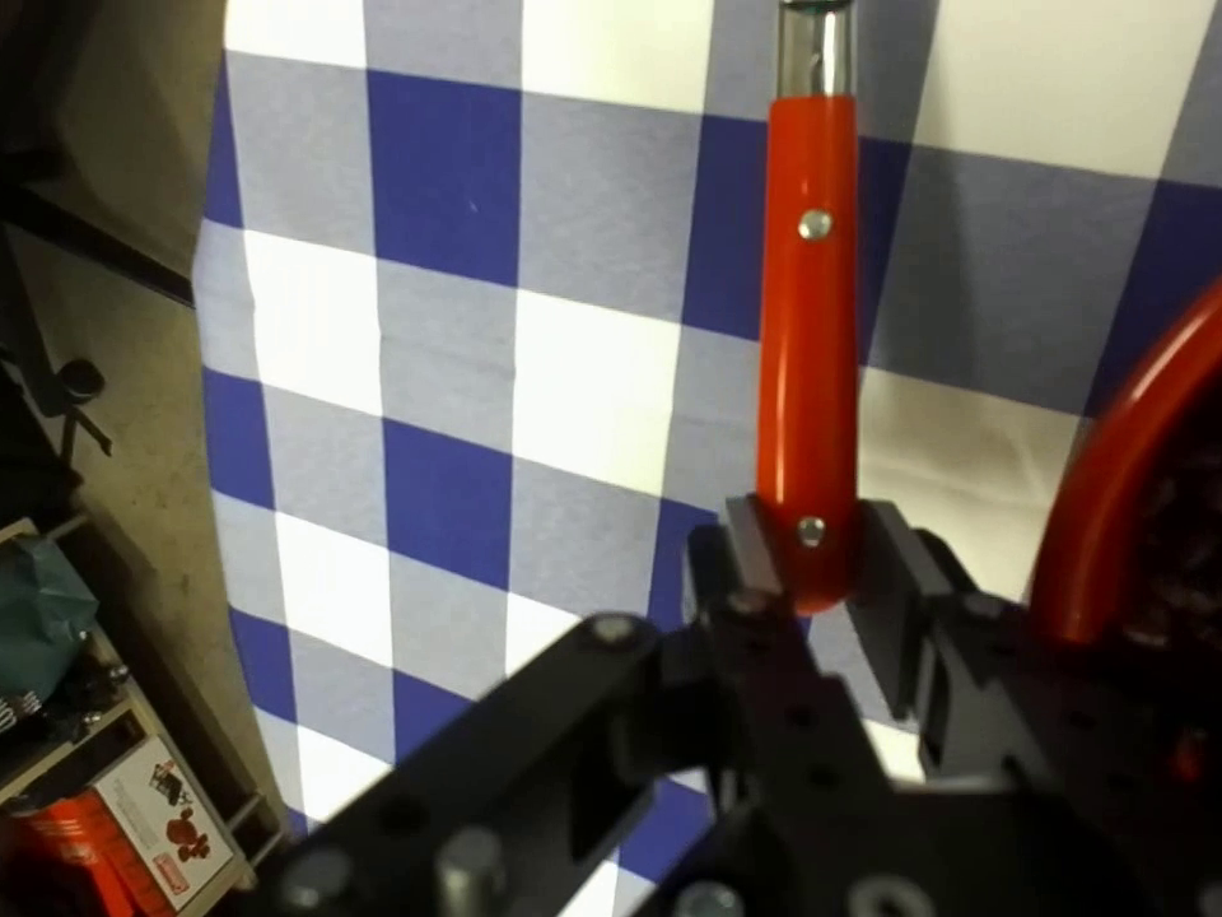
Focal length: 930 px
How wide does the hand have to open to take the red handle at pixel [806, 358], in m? approximately 0.016 metres
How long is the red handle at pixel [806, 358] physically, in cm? approximately 8.7 centimetres
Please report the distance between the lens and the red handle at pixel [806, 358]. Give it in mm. approximately 156 millimetres
